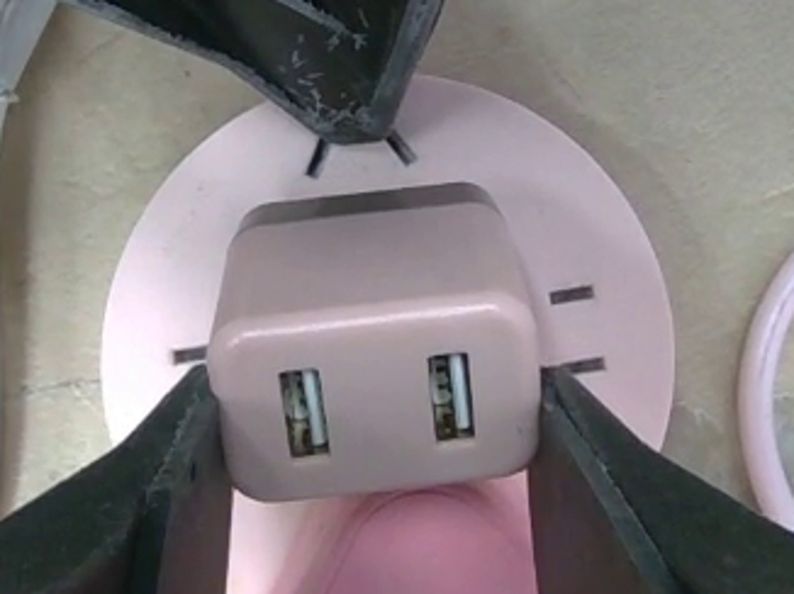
hey, quick one: if someone slid the plug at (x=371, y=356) over to the round pink socket, would it be getting closer to the camera or farther from it?
A) closer
B) farther
Answer: B
With the gripper fingers opening to 2 cm, is the plug narrow enough to fit between them?
A) Yes
B) No
Answer: B
Which way does the round pink socket have to go in the picture to reach the plug? Up or down?
A) down
B) up
Answer: A
